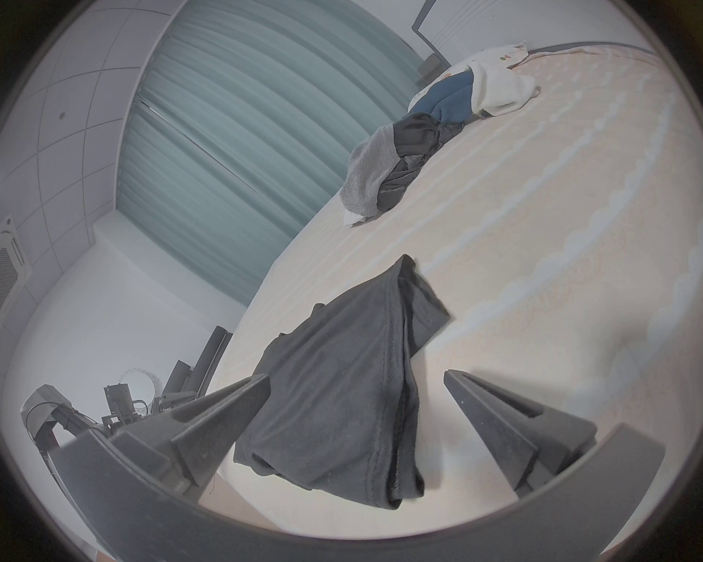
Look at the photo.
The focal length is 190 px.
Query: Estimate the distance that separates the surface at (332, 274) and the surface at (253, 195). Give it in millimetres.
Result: Best guess: 1668mm.
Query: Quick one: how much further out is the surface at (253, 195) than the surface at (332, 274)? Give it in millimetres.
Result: Around 1197mm, I think.
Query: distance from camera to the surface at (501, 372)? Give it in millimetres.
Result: It's roughly 83mm from the lens.
